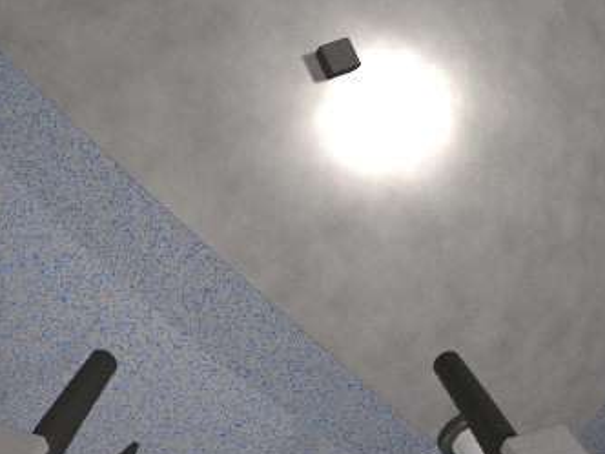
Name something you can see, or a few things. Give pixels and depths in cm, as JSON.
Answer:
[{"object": "block", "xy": [338, 59], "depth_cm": 29.5}]

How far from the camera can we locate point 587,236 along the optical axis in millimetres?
396

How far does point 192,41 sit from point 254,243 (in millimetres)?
215

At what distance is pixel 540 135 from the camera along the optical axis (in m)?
0.36

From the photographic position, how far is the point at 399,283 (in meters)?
0.37

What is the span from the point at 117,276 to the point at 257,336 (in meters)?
0.60

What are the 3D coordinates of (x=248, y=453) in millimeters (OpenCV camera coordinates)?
(-245, 1075, 1417)

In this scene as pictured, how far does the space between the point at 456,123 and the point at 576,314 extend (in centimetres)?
36.2

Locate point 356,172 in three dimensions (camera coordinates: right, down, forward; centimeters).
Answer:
(5.4, -5.5, 34.6)

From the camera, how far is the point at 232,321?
128.0cm

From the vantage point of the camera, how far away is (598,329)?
43.7cm

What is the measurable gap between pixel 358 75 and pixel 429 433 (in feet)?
1.56

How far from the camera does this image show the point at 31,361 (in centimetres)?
121.0

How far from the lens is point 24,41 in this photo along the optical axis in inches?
10.73

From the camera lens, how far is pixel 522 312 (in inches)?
15.90
